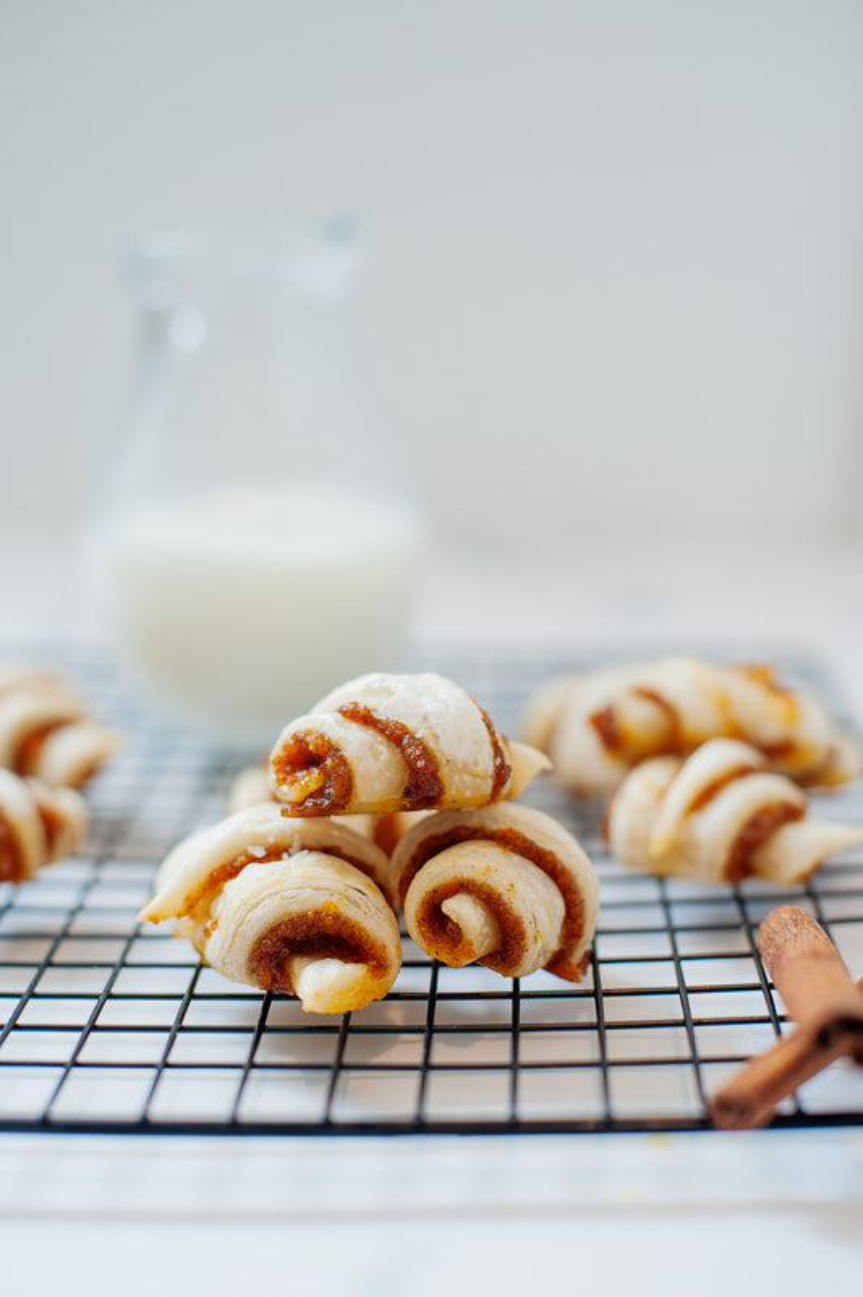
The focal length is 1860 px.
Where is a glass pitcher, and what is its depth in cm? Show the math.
Location: (251, 486)
Edge pixels: (251, 248), (256, 744)
Apparent span = sqrt((256 - 251)^2 + (744 - 248)^2) = 496 px
Physical span: about 15.2 cm
Distance from the camera = focal length * physical span / apparent span = 1860 * 15.2 / 496 = 57.0 cm
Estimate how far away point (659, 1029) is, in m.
0.425
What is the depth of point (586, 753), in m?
0.521
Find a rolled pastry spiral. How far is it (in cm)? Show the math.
Location: (682, 722)
Edge pixels: (527, 716), (857, 745)
Apparent span = sqrt((857 - 527)^2 + (745 - 716)^2) = 331 px
Physical span: about 9.2 cm
Distance from the camera = focal length * physical span / apparent span = 1860 * 9.2 / 331 = 51.7 cm
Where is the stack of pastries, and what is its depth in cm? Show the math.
Location: (355, 888)
Edge pixels: (157, 884), (562, 829)
Apparent span = sqrt((562 - 157)^2 + (884 - 829)^2) = 409 px
Physical span: about 9.2 cm
Distance from the camera = focal length * physical span / apparent span = 1860 * 9.2 / 409 = 41.8 cm
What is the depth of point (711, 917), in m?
0.470
